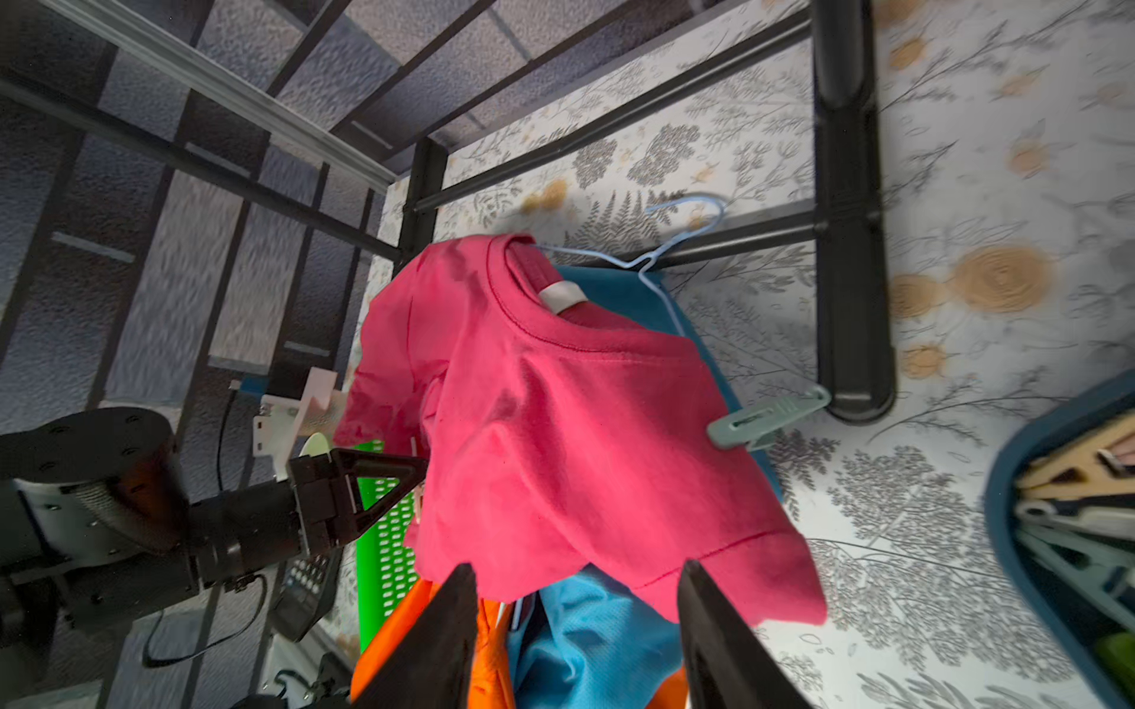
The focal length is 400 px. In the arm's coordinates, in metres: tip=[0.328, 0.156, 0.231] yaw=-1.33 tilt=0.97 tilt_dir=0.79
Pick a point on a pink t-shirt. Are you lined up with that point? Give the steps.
Pink t-shirt: at (557, 412)
Going straight down, the gripper lands at: (707, 549)
Gap right in the picture ≈ -0.073 m
Gap up in the picture ≈ 0.060 m
Picture right, in the arm's axes = (cos(yaw), sin(yaw)) = (cos(-1.33), sin(-1.33)) = (0.238, -0.971)
Picture up, in the arm's axes = (-sin(yaw), cos(yaw)) = (0.971, 0.238)
Move = gap right × picture right + gap up × picture up = -0.073 × (0.238, -0.971) + 0.060 × (0.971, 0.238) = (0.041, 0.085) m
Target = tip + move = (0.328, 0.156) + (0.041, 0.085) = (0.369, 0.241) m
Length of the move = √(0.041² + 0.085²) = 0.094 m
Lined up (within 0.02 m)? 0.094 ≥ 0.02, so no
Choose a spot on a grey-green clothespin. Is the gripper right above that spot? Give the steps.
Grey-green clothespin: at (727, 429)
Going straight down, the gripper lands at: (707, 549)
Gap right in the picture ≈ 0.009 m
Gap up in the picture ≈ 0.046 m
Picture right, in the arm's axes = (cos(yaw), sin(yaw)) = (cos(-1.33), sin(-1.33)) = (0.238, -0.971)
Picture up, in the arm's axes = (-sin(yaw), cos(yaw)) = (0.971, 0.238)
Move = gap right × picture right + gap up × picture up = 0.009 × (0.238, -0.971) + 0.046 × (0.971, 0.238) = (0.047, 0.002) m
Target = tip + move = (0.328, 0.156) + (0.047, 0.002) = (0.375, 0.158) m
Length of the move = √(0.047² + 0.002²) = 0.047 m
Lined up (within 0.02 m)? 0.047 ≥ 0.02, so no
